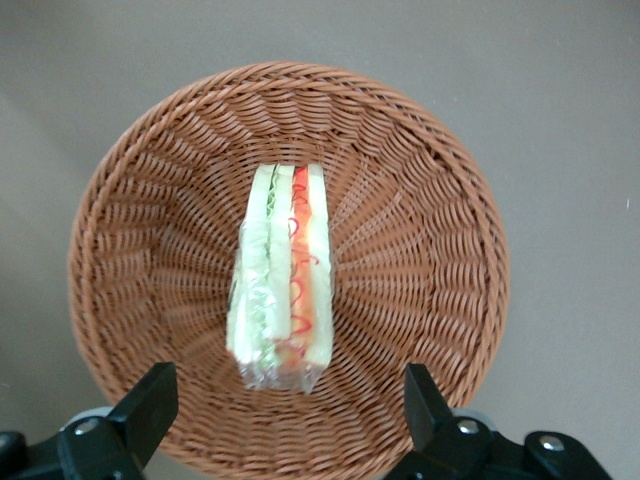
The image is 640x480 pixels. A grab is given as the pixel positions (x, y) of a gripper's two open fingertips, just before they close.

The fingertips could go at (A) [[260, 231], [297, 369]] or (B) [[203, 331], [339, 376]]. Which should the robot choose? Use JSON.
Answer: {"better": "B", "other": "finger_hits_object"}

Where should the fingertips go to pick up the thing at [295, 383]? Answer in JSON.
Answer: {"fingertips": [[218, 283], [342, 296]]}

